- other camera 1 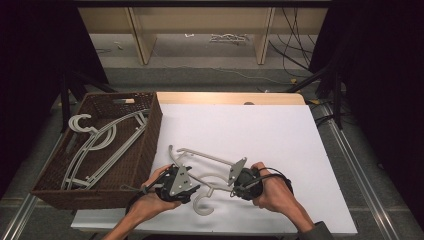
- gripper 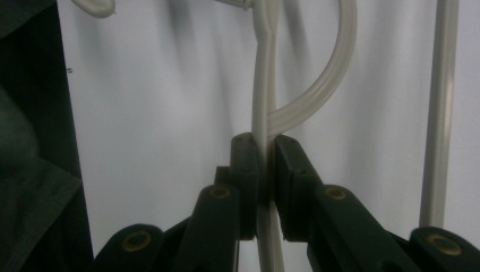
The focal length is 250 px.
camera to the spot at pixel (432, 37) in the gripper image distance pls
16.5 centimetres
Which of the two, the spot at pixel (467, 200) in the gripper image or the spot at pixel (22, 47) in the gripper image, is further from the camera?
the spot at pixel (22, 47) in the gripper image
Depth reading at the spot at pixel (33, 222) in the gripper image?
19.2 centimetres
